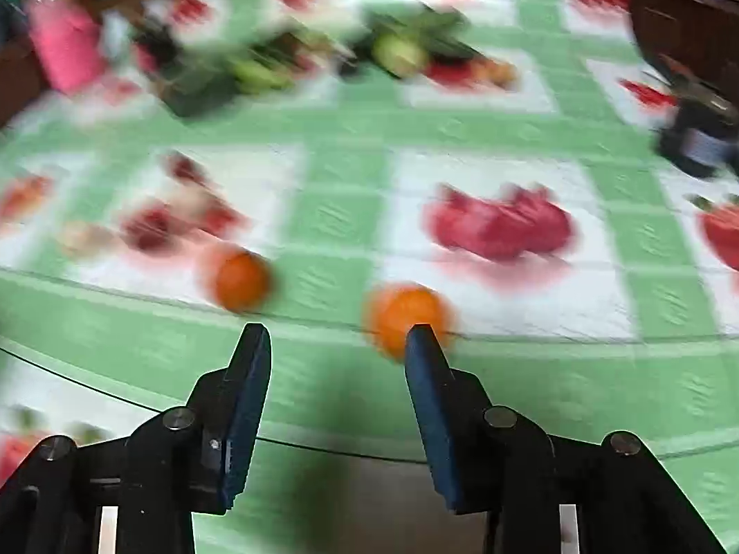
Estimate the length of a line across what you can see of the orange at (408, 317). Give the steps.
Real size ≈ 3.5 cm
Edges: (367, 330), (447, 305)
Apparent size = √((447 − 367)² + (330 − 305)²) = 84 px
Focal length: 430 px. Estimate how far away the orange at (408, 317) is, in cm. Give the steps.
Distance = focal length × real size / apparent size = 430 × 3.5 / 84 = 17.9 cm
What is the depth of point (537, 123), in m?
0.297
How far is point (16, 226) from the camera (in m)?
0.297
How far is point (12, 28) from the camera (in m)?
1.177
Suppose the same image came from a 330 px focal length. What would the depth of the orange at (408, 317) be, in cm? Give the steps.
Distance = focal length × real size / apparent size = 330 × 3.5 / 84 = 13.8 cm
